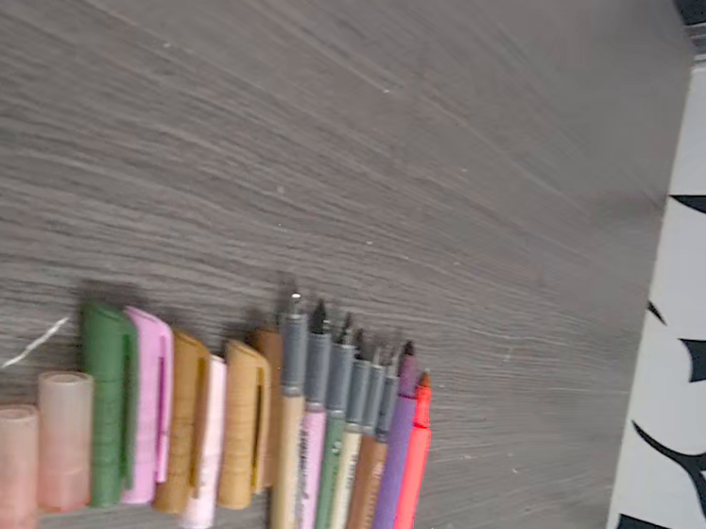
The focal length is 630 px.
Q1. hey which is further back, the point at (x=56, y=298) or the point at (x=579, y=418)
A1. the point at (x=579, y=418)

Q2. Which is nearer to us in this shot, the point at (x=385, y=418) or the point at (x=612, y=114)?
A2. the point at (x=385, y=418)

Q3. Along the viewing direction, how far away is the point at (x=263, y=364)? (in cm)
A3. approximately 22.9 cm

Q4. What's the range from the camera to the point at (x=430, y=384)? (in cm)
A4. approximately 36.9 cm

Q5. how far is it the point at (x=385, y=418) to the point at (x=579, y=418)
(in cm)
A5. approximately 33.3 cm

Q6. How far is the point at (x=365, y=521) from me, looking through this camera? (in cm)
A6. approximately 30.3 cm

